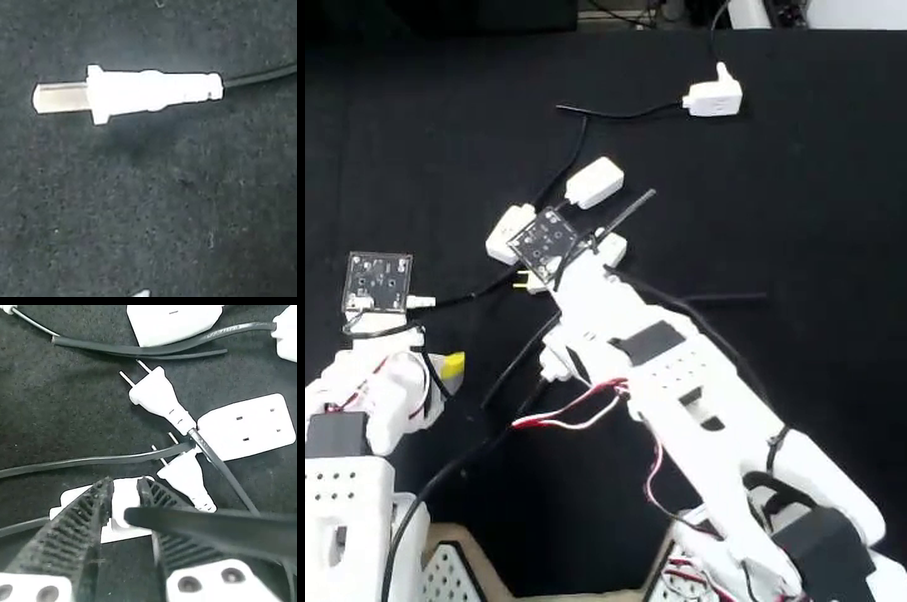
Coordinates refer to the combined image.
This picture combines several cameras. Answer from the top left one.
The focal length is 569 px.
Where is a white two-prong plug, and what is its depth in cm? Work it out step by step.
Pixel: (129, 90)
Endpoints: (35, 91), (202, 101)
Size in pixels = sqrt((202 - 35)^2 + (101 - 91)^2) = 167 px
Real size ≈ 4.9 cm
Depth = focal length * real size / size in pixels = 569 * 4.9 / 167 = 16.7 cm
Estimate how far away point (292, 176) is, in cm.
16.9
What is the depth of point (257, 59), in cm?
17.4
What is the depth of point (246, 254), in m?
0.167
